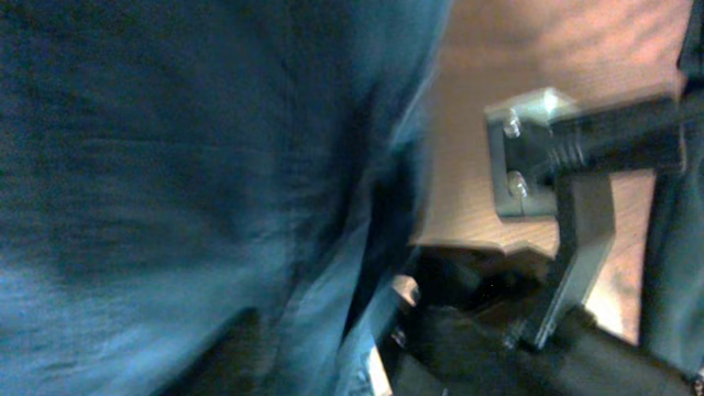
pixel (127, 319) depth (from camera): 16.0cm
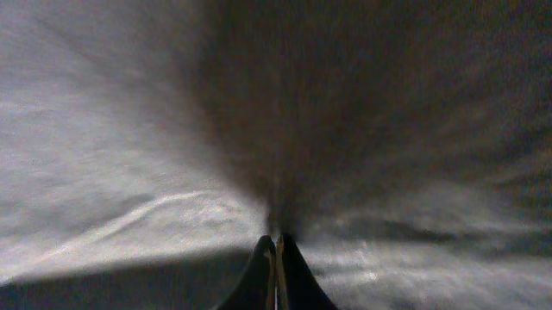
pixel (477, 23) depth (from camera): 7.0cm
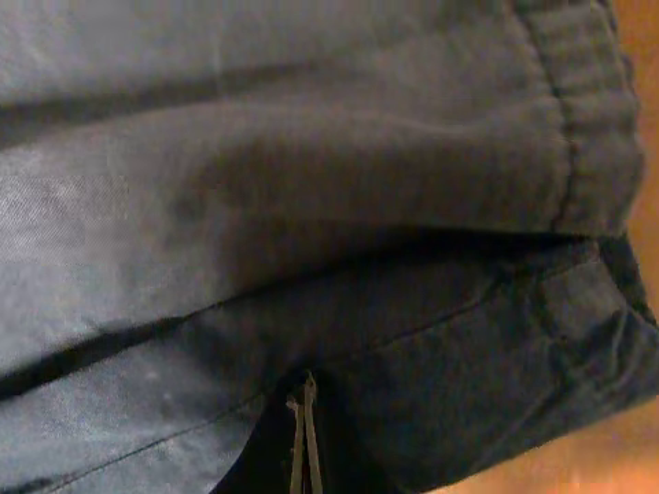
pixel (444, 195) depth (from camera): 9.0cm
